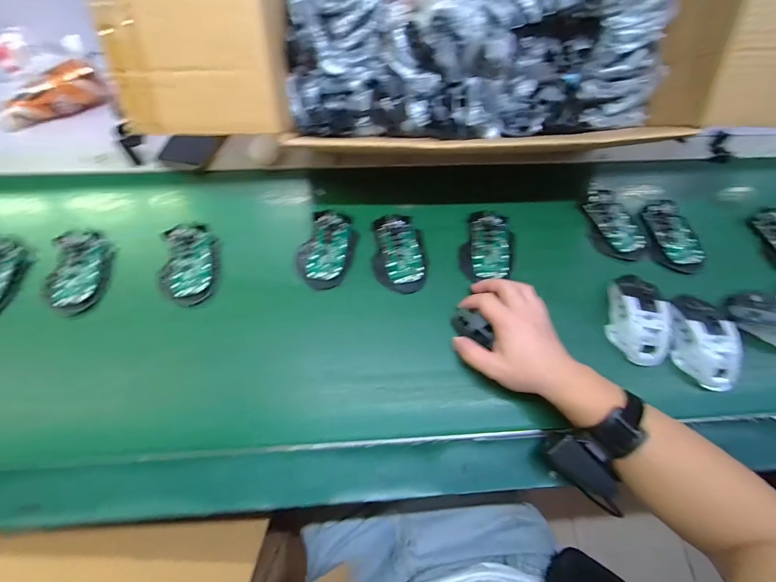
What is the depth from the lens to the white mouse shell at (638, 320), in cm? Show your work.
Opposite edges: (637, 276), (637, 365)
Real span parallel to the image plane ≈ 11.2 cm
Apparent span = 365 - 276 = 89 px
Focal length ≈ 350 px
Distance from the camera = focal length × real span / apparent span = 350 × 11.2 / 89 = 44.0 cm
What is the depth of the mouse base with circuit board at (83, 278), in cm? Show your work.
Opposite edges: (75, 230), (75, 315)
Real span parallel to the image plane ≈ 10.9 cm
Apparent span = 315 - 230 = 85 px
Distance from the camera = focal length × real span / apparent span = 350 × 10.9 / 85 = 44.9 cm
